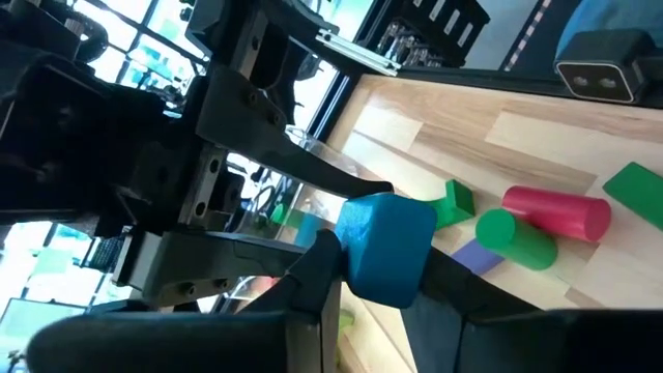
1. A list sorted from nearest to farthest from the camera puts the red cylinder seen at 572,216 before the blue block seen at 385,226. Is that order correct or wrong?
Wrong.
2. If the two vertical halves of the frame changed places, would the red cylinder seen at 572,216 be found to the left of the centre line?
Yes.
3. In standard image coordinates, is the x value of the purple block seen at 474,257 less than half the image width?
No.
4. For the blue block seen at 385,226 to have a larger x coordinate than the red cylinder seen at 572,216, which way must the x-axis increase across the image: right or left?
Left.
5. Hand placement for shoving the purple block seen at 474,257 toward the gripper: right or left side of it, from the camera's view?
Right.
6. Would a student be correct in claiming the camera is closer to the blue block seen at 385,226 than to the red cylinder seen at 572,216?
Yes.
